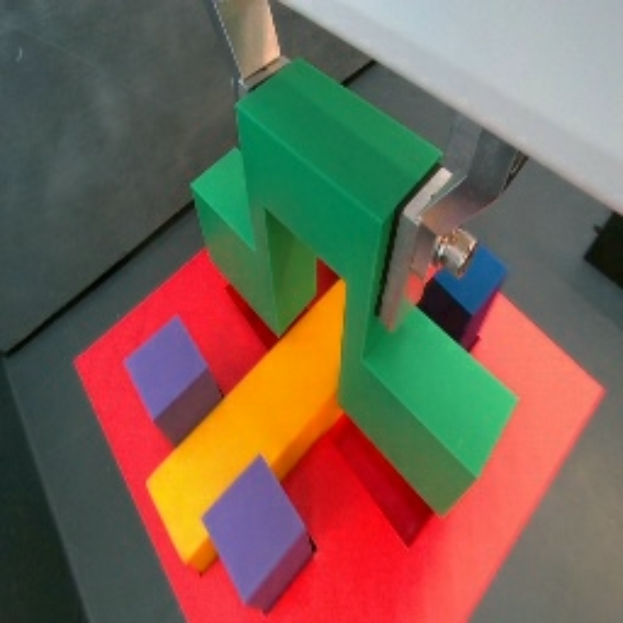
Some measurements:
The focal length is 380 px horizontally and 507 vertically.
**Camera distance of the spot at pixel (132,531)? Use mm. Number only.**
252

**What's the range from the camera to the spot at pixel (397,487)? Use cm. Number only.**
23

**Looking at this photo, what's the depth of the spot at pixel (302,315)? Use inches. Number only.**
10

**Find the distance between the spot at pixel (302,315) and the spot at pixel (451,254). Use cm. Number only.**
16

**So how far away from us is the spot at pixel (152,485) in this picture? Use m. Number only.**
0.18

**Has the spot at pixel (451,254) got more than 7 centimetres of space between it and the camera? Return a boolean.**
True

